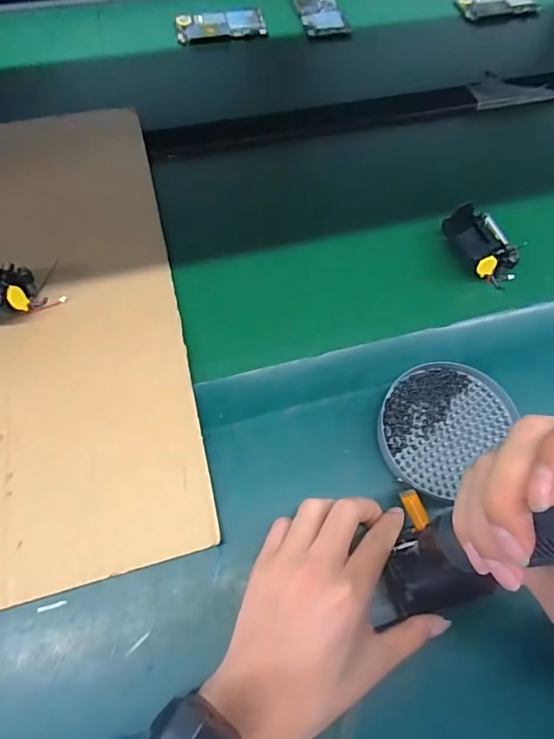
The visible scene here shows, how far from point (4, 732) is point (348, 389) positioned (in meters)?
0.337

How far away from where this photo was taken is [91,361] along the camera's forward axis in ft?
1.363

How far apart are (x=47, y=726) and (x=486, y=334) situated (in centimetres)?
44.8

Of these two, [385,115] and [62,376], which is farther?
[385,115]

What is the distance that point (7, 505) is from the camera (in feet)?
1.173

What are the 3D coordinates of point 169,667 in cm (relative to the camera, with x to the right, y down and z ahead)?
(-7.4, 20.8, 32.4)

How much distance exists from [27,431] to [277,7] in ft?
2.179

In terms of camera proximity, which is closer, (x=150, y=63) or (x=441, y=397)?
(x=441, y=397)

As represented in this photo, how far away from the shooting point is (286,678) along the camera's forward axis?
0.260 metres

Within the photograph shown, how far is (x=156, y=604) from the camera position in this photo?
336mm

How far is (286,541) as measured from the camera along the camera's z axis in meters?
0.307

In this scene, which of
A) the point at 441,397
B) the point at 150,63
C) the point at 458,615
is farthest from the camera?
the point at 150,63

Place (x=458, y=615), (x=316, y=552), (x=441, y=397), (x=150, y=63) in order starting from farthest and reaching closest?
(x=150, y=63) > (x=441, y=397) > (x=458, y=615) > (x=316, y=552)

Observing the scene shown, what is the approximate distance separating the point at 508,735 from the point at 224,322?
1.264 ft

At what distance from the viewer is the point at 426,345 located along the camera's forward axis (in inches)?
15.99

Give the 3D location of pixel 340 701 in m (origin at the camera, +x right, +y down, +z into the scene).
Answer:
(0.037, 0.191, 0.261)

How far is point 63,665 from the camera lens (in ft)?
1.062

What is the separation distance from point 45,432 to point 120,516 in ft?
0.322

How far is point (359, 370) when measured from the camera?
400mm

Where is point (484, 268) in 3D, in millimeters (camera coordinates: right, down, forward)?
(204, -99, 440)

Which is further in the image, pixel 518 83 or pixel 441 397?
pixel 518 83

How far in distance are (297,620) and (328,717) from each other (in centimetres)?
5.3

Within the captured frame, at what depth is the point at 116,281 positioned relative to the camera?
0.461 meters
